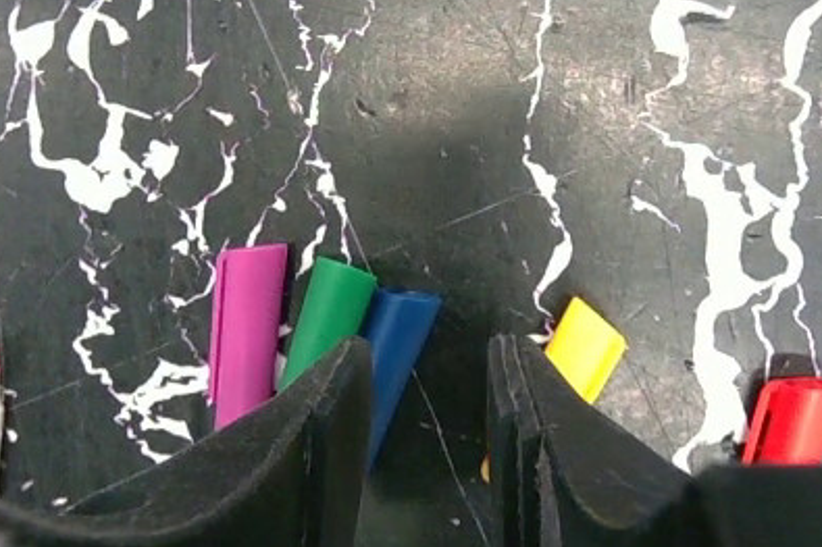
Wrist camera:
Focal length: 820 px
If this photo were mirrored left-to-right, would the purple cap at (246, 335) appear on the right or left of the yellow cap at (587, 348)? -> right
Horizontally in the camera view, the space between the yellow cap at (587, 348) and the red cap at (791, 419) lies on which side of the yellow cap at (587, 348), left or right? -> right
Calling sorted(objects, key=lambda o: o.y) on pixel coordinates with y pointing down, which is last, the purple cap at (246, 335) or the red cap at (791, 419)? -> the red cap
To slide the purple cap at (246, 335) horizontally in the image until it touches the red cap at (791, 419), which way does the purple cap at (246, 335) move, left or right? -> right
